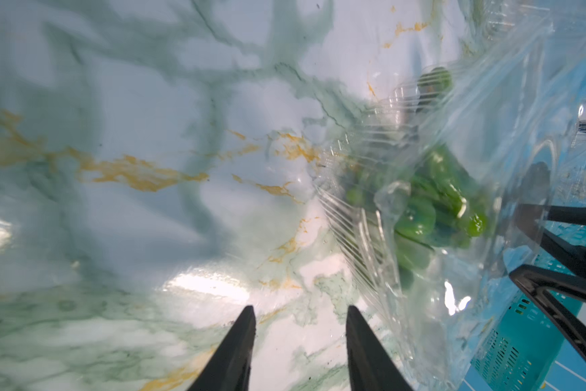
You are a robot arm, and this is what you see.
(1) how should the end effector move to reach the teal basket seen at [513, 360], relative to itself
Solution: Head 32.1 centimeters right, 27.4 centimeters down and 12.9 centimeters forward.
